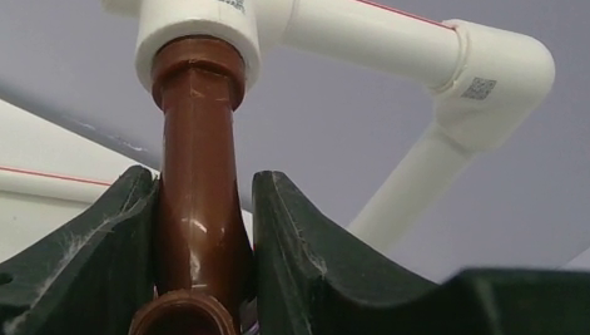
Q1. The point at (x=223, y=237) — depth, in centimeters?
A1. 11.8 cm

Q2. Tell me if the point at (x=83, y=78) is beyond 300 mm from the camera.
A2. yes

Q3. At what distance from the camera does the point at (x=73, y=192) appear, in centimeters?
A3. 53.0 cm

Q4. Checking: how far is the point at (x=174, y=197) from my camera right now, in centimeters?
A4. 12.1 cm

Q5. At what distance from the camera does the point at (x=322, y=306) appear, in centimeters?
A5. 7.5 cm

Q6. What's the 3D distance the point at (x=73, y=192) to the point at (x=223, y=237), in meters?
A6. 0.462 m

